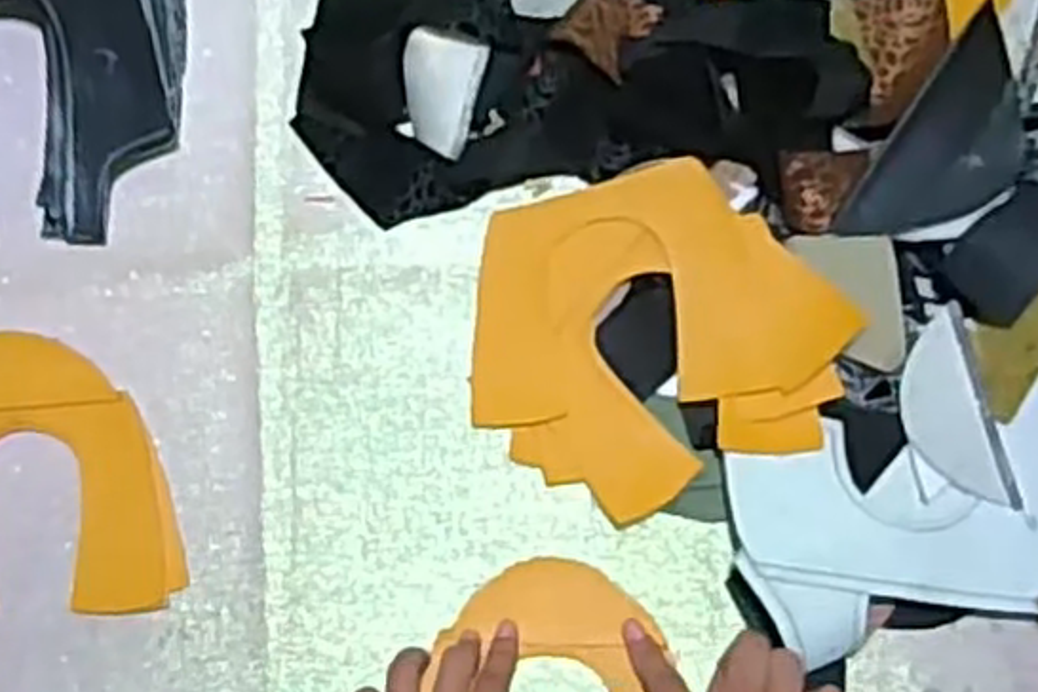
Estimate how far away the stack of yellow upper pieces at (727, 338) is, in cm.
65.4
